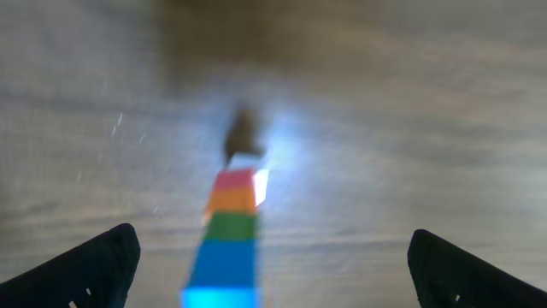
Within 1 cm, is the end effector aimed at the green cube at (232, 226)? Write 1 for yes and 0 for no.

0

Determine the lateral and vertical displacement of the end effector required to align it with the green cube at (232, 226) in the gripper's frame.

2.0 cm left, 2.2 cm down

